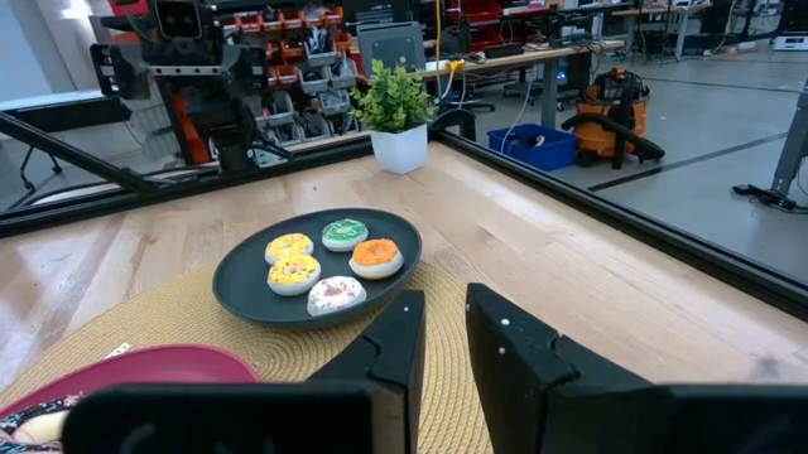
(1) The donut at <337, 291> within 10 cm of the fingers' ends?
Solution: Nope.
(2) How far forward is the black plate at <243, 291>, measured from the fingertips along where the gripper points? Tell me briefly.
Solution: That'd be 23.2 cm.
(3) Is the black plate at <243, 291> further left than the gripper is?
Solution: Yep.
